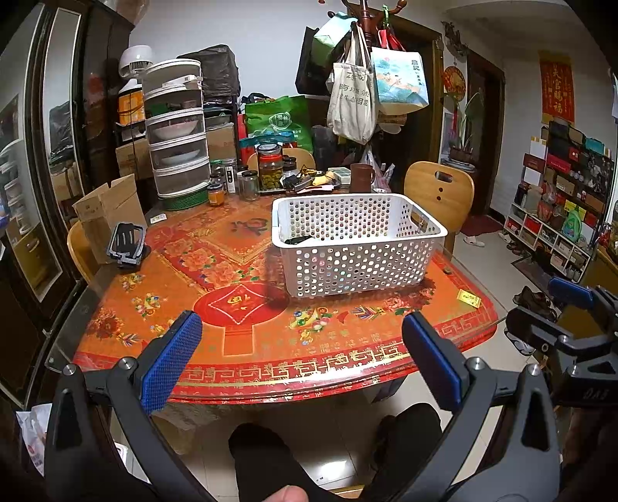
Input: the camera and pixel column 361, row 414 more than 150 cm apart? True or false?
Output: false
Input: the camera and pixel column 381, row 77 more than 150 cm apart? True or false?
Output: false
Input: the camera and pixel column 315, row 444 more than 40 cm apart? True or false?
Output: true
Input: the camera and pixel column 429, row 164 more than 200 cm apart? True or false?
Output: false
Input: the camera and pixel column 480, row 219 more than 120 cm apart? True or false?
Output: true
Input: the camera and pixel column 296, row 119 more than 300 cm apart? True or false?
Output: false
